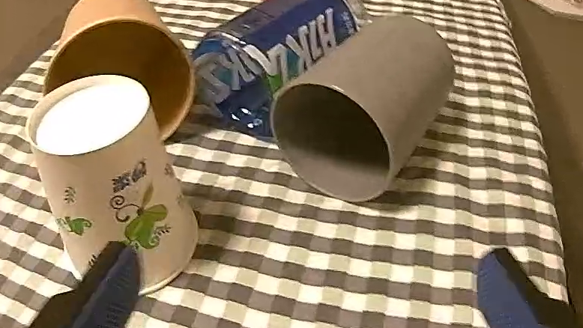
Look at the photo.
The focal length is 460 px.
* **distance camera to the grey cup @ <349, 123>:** 27.9 centimeters
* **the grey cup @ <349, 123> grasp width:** 6.5 centimeters
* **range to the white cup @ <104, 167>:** 15.9 centimeters
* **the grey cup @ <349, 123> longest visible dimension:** 11.2 centimeters
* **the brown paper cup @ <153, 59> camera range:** 30.9 centimeters
